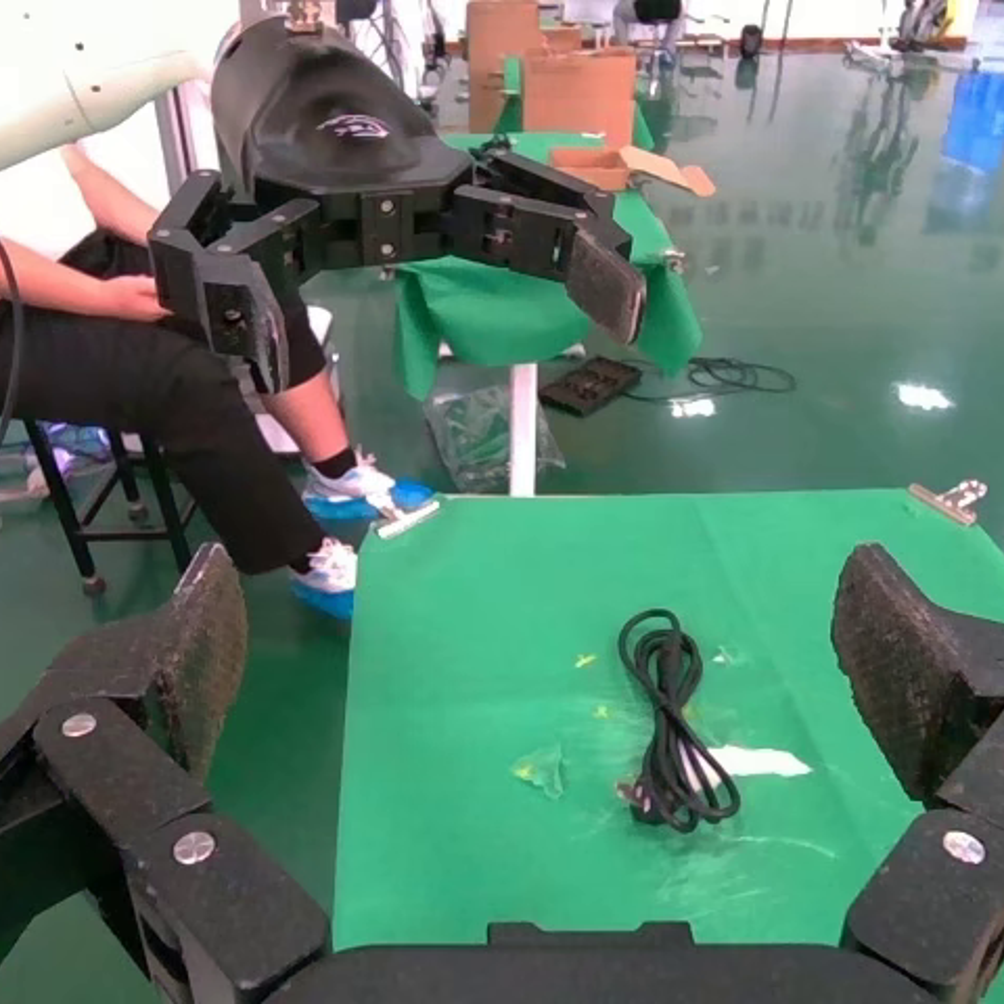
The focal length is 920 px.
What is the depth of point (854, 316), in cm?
299.6
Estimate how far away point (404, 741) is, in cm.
69.4
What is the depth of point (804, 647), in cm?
78.3
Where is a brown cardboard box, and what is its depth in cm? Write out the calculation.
Location: (578, 84)
Endpoints: (523, 98), (632, 98)
Size in pixels = 632 − 523 = 109 px
Real size ≈ 35.9 cm
Depth = focal length × real size / size in pixels = 920 × 35.9 / 109 = 303.0 cm
